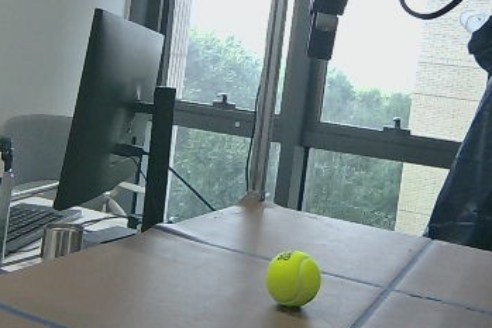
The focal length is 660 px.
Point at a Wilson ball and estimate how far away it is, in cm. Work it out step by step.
Pixel: (292, 272)
Opposite edges: (265, 278), (320, 278)
Span in the image = 320 - 265 = 55 px
Real span ≈ 6.6 cm
Distance = focal length × real span / span in the image = 660 × 6.6 / 55 = 79.2 cm
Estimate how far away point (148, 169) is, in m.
1.234
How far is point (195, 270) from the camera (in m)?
0.888
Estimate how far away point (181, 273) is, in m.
0.866
